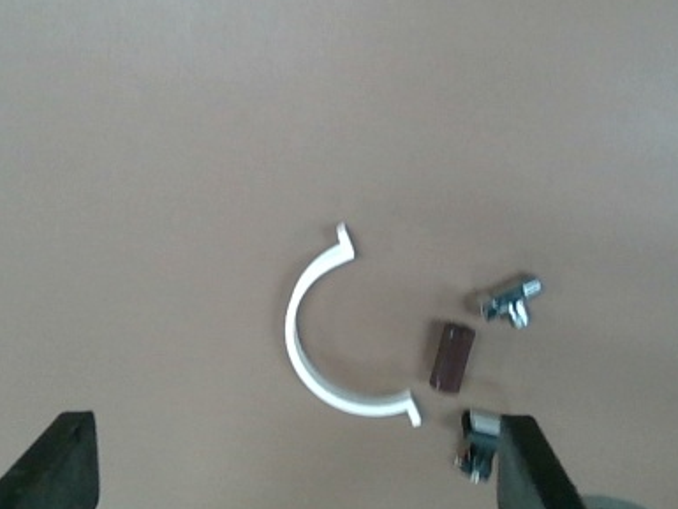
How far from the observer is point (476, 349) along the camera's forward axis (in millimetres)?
661

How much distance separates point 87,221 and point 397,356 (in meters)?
0.321

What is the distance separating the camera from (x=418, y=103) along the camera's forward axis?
1.992 feet

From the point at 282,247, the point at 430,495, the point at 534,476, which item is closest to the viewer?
the point at 534,476

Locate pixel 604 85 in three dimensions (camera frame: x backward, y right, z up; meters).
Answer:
(-0.599, 0.238, 0.152)

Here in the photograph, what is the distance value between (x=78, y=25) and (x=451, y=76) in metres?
0.340

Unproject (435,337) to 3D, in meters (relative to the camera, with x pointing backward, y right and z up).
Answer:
(-0.659, 0.092, -0.078)

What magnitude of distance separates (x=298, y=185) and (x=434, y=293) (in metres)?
0.163

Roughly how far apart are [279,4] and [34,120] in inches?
9.87

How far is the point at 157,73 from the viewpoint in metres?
0.607

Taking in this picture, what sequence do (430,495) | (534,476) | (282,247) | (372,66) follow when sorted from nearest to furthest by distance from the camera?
(534,476), (372,66), (282,247), (430,495)

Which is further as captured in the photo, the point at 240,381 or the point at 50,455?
the point at 240,381

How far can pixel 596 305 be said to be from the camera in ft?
2.124

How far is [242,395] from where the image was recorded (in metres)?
0.679

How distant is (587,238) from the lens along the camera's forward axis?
632mm

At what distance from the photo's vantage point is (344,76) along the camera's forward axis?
1.980 feet

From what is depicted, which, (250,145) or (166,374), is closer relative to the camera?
(250,145)

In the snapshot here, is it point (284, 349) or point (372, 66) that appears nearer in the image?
point (372, 66)

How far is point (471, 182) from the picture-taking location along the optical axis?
2.045ft

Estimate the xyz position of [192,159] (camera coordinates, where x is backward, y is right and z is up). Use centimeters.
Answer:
(-62.6, -13.5, 8.8)

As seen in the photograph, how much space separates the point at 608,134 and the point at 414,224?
193 mm

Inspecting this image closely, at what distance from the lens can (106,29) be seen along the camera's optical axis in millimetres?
599

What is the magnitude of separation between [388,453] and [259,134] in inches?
13.20
